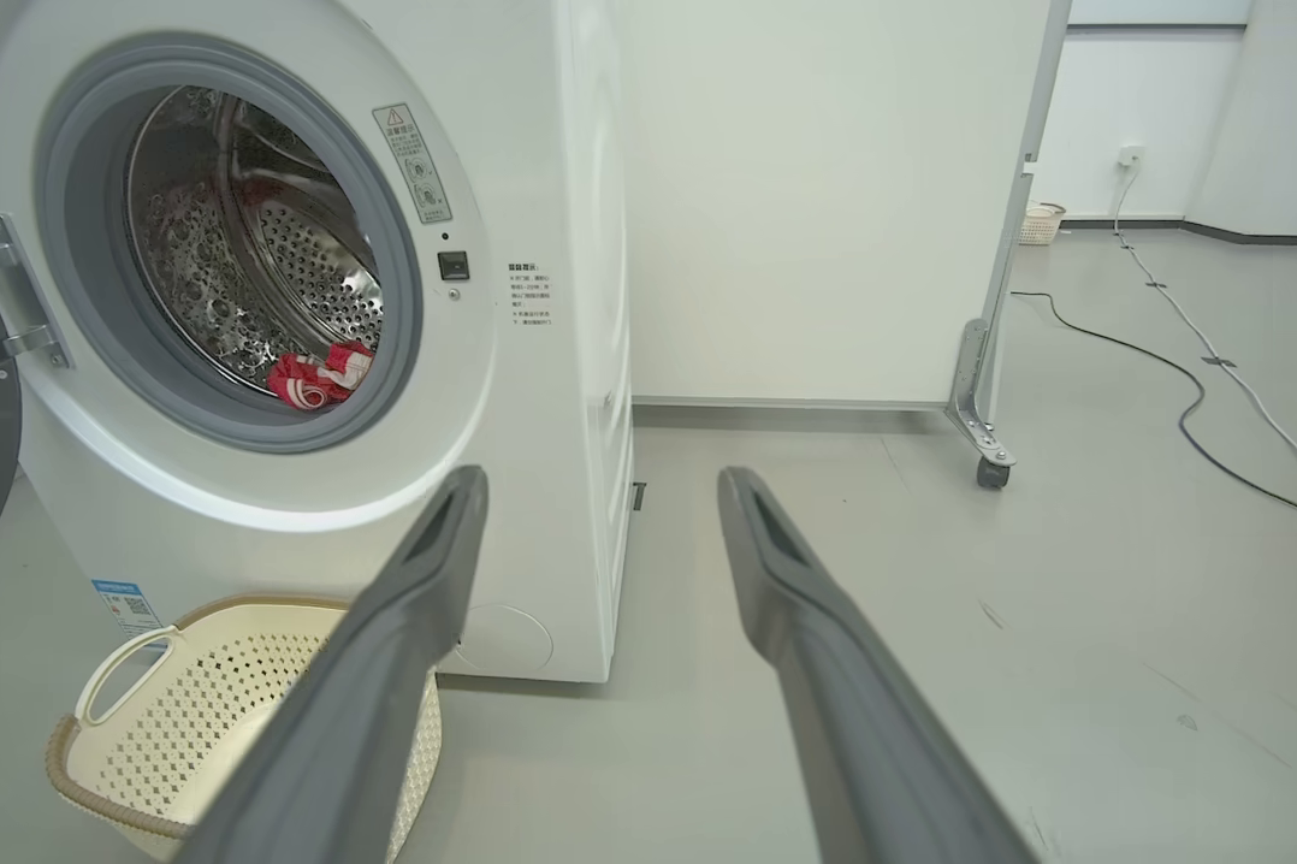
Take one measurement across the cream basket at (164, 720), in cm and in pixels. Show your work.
True size: about 23.0 cm
Edge pixels: (98, 815), (252, 597)
Size in pixels = sqrt((252 - 98)^2 + (815 - 597)^2) = 267 px
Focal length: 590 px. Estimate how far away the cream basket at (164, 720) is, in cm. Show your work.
Distance from the camera = focal length * true size / size in pixels = 590 * 23.0 / 267 = 50.8 cm
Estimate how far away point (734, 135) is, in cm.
88.8
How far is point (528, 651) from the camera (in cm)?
62.6
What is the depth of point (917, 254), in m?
0.927
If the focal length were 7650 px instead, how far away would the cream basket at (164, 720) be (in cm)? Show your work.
Distance from the camera = focal length * true size / size in pixels = 7650 * 23.0 / 267 = 659.0 cm
